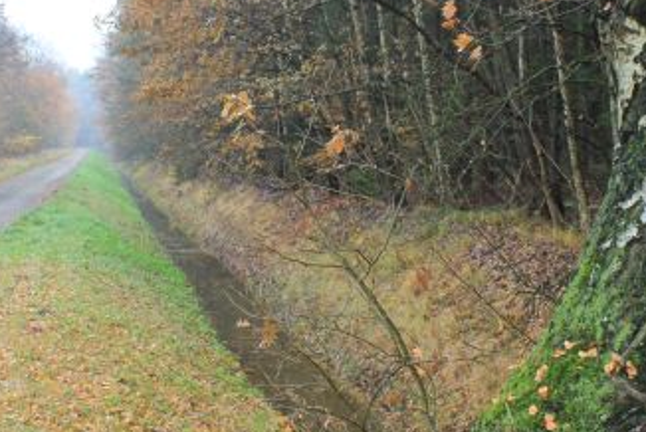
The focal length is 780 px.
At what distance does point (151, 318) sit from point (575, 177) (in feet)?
20.3

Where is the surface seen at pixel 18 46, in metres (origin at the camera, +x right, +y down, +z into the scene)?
(-15.64, -8.75, 39.76)

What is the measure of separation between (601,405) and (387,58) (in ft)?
30.7

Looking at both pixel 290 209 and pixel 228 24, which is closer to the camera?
pixel 228 24

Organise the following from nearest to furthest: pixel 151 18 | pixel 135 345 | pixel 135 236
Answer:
1. pixel 135 345
2. pixel 151 18
3. pixel 135 236

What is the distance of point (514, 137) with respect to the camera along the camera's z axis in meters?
11.9

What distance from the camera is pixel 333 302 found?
12.0 m

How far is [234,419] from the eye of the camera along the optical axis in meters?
8.22

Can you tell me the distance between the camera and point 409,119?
1241 cm

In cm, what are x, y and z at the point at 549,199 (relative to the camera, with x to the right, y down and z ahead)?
(326, -26, 1125)

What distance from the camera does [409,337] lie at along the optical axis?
32.6 ft

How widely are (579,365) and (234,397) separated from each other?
5.80 meters

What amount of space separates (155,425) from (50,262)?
6310mm

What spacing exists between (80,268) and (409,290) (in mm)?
5656

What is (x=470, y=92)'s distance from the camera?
1219 centimetres

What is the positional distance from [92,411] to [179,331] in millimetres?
3565

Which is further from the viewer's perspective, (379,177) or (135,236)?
(135,236)

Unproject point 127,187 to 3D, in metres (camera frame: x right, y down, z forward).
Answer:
(-9.85, -1.52, 39.77)

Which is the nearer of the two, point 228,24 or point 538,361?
point 538,361

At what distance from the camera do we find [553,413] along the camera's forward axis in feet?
12.4

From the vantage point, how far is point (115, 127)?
151 feet

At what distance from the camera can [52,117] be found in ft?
215

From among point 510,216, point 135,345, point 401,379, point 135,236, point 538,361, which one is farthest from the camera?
point 135,236
